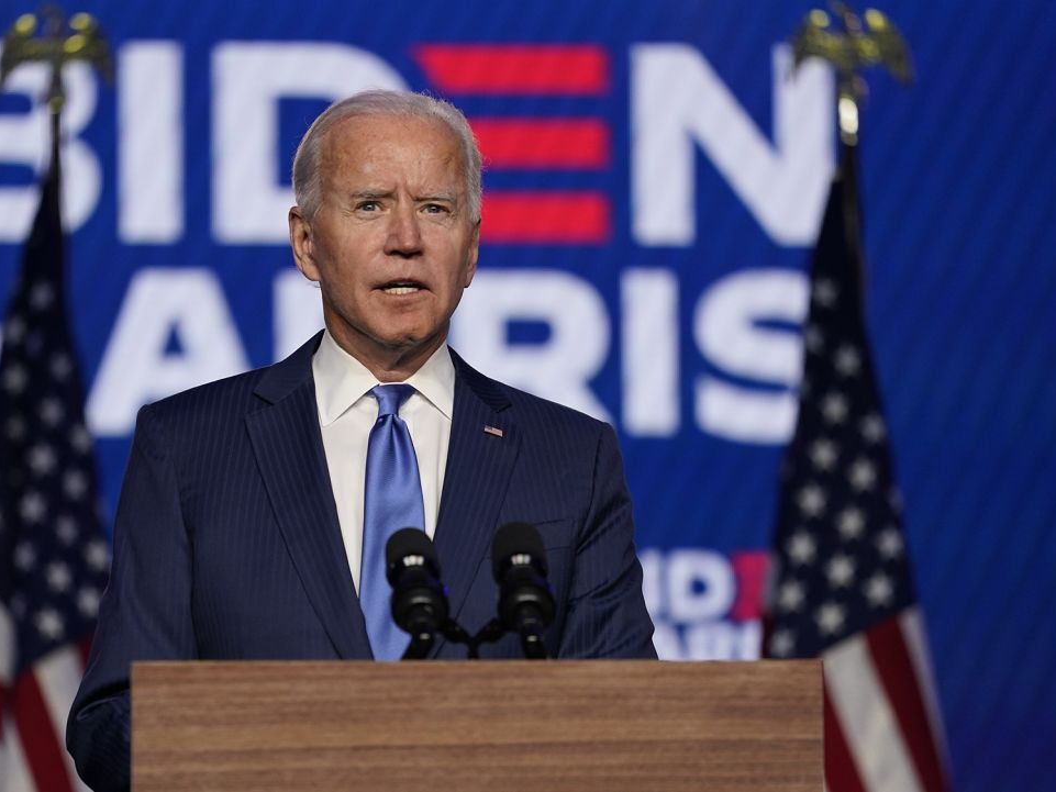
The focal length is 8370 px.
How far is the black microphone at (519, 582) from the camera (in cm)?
775.6
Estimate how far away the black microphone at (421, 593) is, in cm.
775.2
